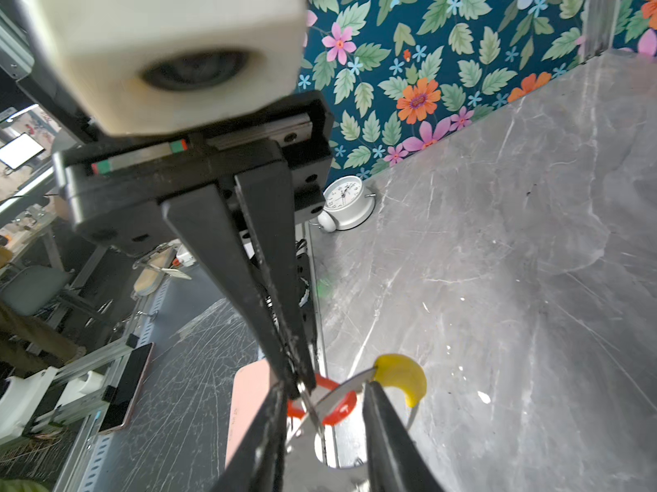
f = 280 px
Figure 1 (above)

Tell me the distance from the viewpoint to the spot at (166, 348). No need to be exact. 63 cm
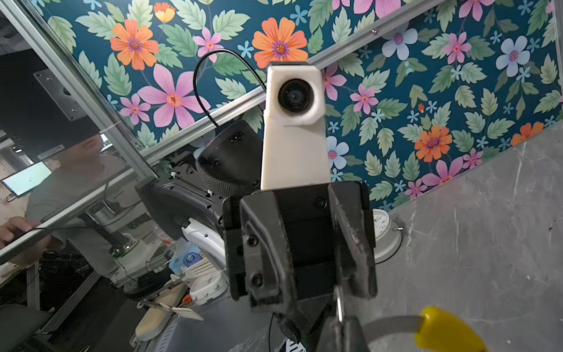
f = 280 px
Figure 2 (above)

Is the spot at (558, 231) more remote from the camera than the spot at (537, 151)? no
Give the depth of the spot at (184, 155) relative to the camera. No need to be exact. 71 cm
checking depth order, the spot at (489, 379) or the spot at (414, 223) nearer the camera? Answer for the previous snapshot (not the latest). the spot at (489, 379)
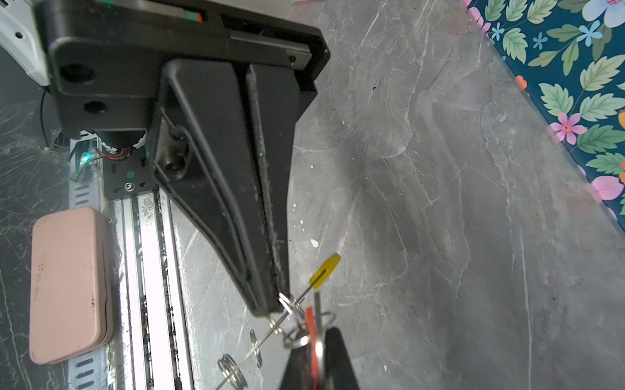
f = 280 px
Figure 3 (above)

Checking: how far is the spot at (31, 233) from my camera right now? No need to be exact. 38 cm
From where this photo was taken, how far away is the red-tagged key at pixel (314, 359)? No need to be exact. 8 cm
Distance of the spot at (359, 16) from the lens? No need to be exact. 61 cm
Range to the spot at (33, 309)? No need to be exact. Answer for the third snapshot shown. 33 cm
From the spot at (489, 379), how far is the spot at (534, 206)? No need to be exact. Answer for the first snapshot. 26 cm
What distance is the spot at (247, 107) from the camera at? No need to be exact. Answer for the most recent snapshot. 10 cm
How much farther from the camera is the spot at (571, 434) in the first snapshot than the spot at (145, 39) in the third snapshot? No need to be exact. 20 cm
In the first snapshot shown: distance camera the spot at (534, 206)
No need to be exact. 43 cm
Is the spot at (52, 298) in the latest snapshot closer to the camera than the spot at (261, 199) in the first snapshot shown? no
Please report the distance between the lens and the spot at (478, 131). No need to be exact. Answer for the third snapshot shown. 53 cm
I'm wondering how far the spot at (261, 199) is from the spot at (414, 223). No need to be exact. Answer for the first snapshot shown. 46 cm
